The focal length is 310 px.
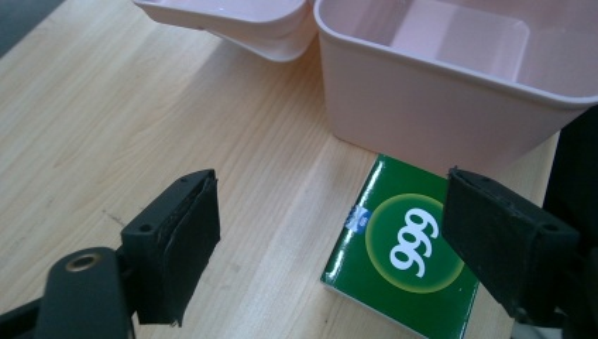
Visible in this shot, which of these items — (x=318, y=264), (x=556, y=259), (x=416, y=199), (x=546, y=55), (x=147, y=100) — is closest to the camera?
(x=556, y=259)

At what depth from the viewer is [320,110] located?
0.994ft

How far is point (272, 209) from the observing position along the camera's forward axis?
10.45 inches

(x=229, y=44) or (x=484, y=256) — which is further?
(x=229, y=44)

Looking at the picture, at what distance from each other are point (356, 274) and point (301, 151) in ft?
0.473

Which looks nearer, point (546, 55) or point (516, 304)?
point (516, 304)

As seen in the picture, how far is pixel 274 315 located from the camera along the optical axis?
0.762ft

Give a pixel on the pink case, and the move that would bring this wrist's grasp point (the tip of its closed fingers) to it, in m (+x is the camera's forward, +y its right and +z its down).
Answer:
(436, 106), offset (0.075, 0.075, -0.046)

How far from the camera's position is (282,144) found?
291 mm

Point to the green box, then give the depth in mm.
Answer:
(412, 254), 167 mm

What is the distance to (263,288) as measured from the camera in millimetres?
240

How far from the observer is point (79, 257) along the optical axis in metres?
0.064

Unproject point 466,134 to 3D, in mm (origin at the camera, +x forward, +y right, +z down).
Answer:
(201, 110, -23)

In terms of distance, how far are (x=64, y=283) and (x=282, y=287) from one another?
0.199 m

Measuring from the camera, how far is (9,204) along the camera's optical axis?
29.5 cm

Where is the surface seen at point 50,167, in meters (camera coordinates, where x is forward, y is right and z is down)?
(0.307, -0.252, -0.002)

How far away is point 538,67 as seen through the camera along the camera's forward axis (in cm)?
27.2

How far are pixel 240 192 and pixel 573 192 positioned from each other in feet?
0.922

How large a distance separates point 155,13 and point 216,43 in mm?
122
